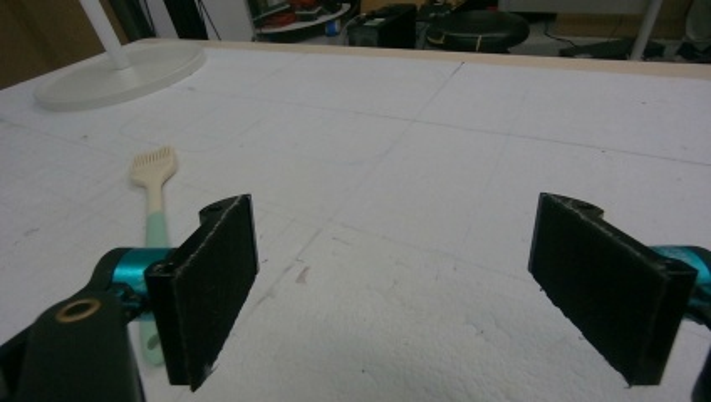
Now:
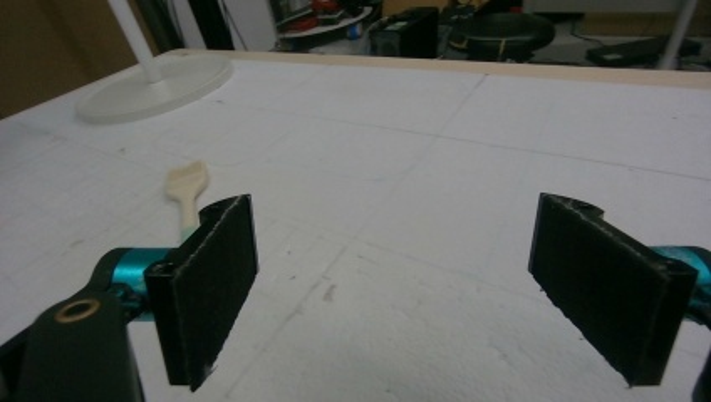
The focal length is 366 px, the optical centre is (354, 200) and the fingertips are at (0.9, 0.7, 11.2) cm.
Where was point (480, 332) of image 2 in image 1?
[457, 310]
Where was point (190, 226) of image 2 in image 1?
[158, 213]
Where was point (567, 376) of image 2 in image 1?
[544, 349]
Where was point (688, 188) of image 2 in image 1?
[658, 168]
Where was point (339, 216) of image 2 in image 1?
[313, 199]
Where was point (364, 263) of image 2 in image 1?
[339, 245]
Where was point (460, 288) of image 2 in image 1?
[436, 267]
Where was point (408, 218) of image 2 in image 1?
[384, 200]
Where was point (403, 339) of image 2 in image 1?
[378, 319]
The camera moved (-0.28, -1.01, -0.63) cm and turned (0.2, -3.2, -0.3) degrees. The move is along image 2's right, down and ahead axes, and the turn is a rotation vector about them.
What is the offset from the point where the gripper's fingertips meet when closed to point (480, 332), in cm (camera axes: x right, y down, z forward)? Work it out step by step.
Same point in image 1: (457, 310)
Lens distortion: small
Corrected for the turn = (457, 310) rotated by (-0.2, 3.2, 0.3) degrees = (479, 314)
Disparity in y = 314 − 332 = -18 px
Pixels from centre = 314 − 200 = 114 px
Depth = (focal length × move down − pixels from centre × move ahead) ÷ disparity = (366 × (-1.01) − 114 × (-0.63)) ÷ (-18) = (-369.66 − (-71.82)) ÷ (-18) = -297.84 ÷ (-18) = 16.5 cm
Right of the camera = (x − centre x) × depth ÷ focal length = (480 − 354) × 16.5 ÷ 366 = 5.7 cm
Down from the camera = (y − centre y) × depth ÷ focal length = (332 − 200) × 16.5 ÷ 366 = 6.0 cm
From the fingertips = (right, down, depth) − fingertips = (5.7, 6.0, 16.5) − (0.9, 0.7, 11.2) = (4.8, 5.3, 5.3) cm
Between the fingers? no
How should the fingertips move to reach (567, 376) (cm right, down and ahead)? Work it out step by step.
Same point in image 1: (544, 349)
Lens distortion: small
Corrected for the turn = (544, 349) rotated by (-0.2, 3.2, 0.3) degrees = (570, 356)
Disparity in y = 356 − 376 = -20 px
Pixels from centre = 356 − 200 = 156 px
Depth = (focal length × move down − pixels from centre × move ahead) ÷ disparity = (366 × (-1.01) − 156 × (-0.63)) ÷ (-20) = (-369.66 − (-98.28)) ÷ (-20) = -271.38 ÷ (-20) = 13.6 cm
Right of the camera = (x − centre x) × depth ÷ focal length = (567 − 354) × 13.6 ÷ 366 = 7.9 cm
Down from the camera = (y − centre y) × depth ÷ focal length = (376 − 200) × 13.6 ÷ 366 = 6.5 cm
From the fingertips = (right, down, depth) − fingertips = (7.9, 6.5, 13.6) − (0.9, 0.7, 11.2) = (7.0, 5.8, 2.4) cm
Between the fingers? no
